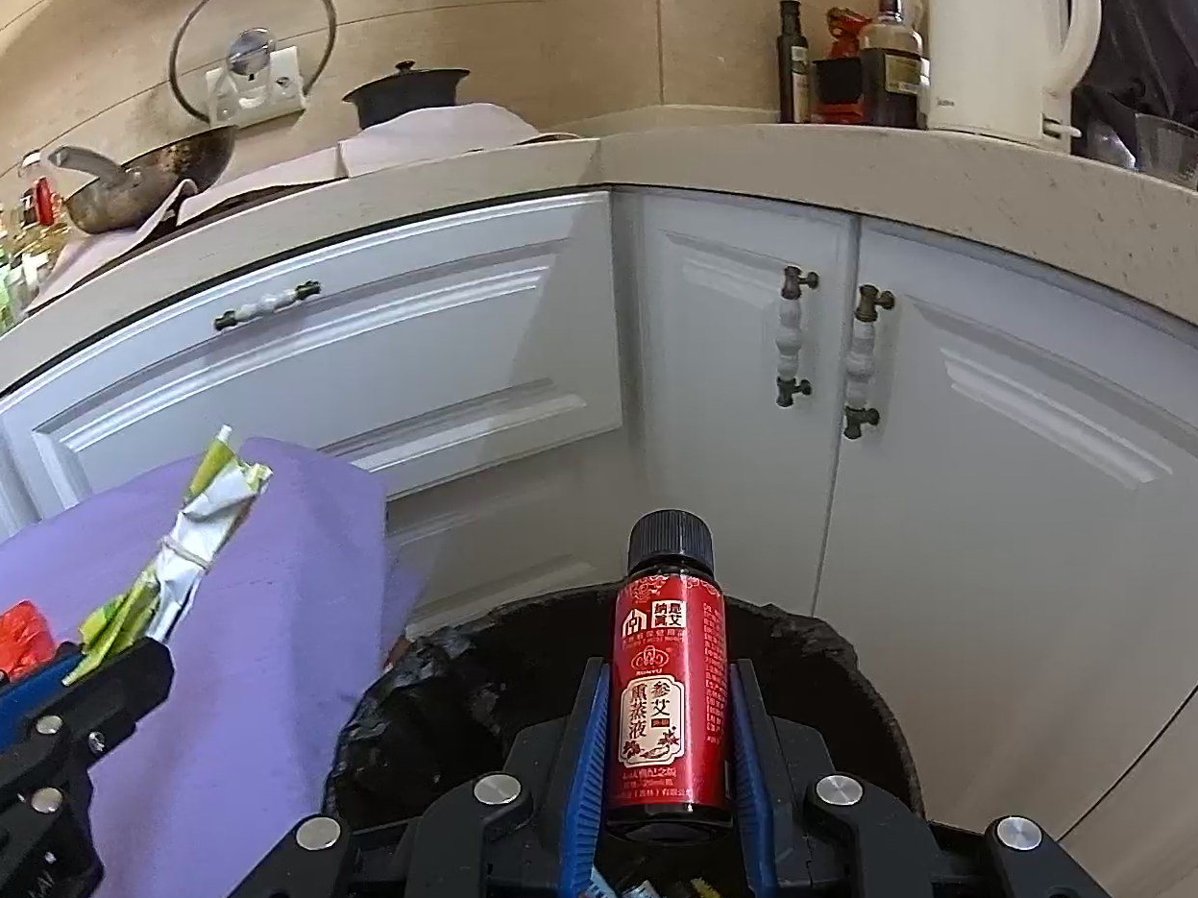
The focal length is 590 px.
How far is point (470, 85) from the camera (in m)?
0.864
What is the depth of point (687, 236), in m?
0.547
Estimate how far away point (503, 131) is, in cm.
63.8
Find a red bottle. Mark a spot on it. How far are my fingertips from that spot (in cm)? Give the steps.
Where the fingertips would meet: pixel (676, 695), depth ~ 12.9 cm
Red bottle: pixel (667, 768), depth ~ 9.5 cm
Forward = object depth - fingertip depth = 9.5 - 12.9 = -3.4 cm
Right of the fingertips ~ -0.2 cm
Down from the fingertips ~ 0.3 cm
Total distance = sqrt(forward**2 + right**2 + down**2) = sqrt((-3.4)**2 + (-0.2)**2 + 0.3**2) = 3.4 cm
